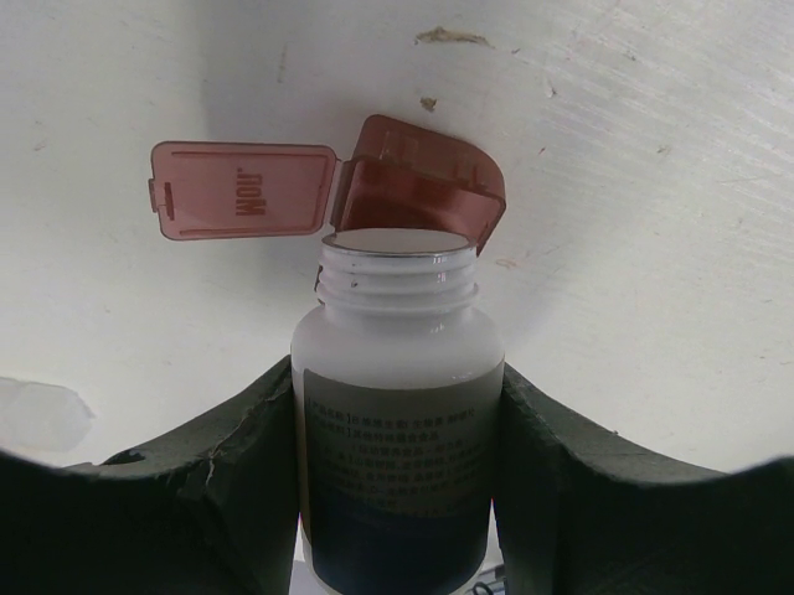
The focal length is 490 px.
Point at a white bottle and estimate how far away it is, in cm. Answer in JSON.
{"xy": [398, 360], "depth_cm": 9.7}
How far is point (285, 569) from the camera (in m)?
0.11
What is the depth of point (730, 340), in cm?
17.5
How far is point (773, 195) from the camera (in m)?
0.13
